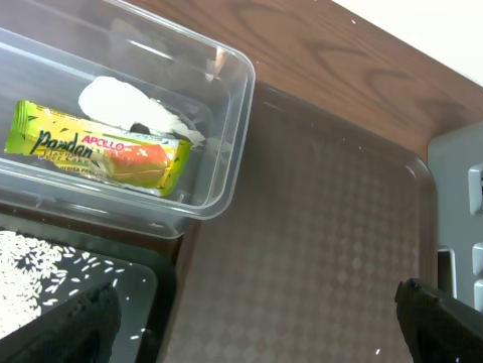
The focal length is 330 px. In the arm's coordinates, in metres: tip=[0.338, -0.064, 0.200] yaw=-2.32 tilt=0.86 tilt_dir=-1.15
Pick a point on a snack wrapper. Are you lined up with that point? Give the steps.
Snack wrapper: at (100, 151)
Spot straight below the gripper: (155, 291)
Error right in the picture: about -0.058 m
Error up in the picture: about 0.109 m
Picture right, in the arm's axes = (cos(yaw), sin(yaw)) = (cos(-2.32), sin(-2.32)) = (-0.681, -0.732)
Picture up, in the arm's axes = (-sin(yaw), cos(yaw)) = (0.732, -0.681)
Move = error right * picture right + error up * picture up = -0.058 * (-0.681, -0.732) + 0.109 * (0.732, -0.681) = (0.119, -0.032) m
New position = tip + move = (0.338, -0.064) + (0.119, -0.032) = (0.457, -0.096) m
Distance to move = sqrt(0.119^2 + (-0.032)^2) = 0.123 m
Lined up (within 0.02 m)? 0.123 >= 0.02, so no
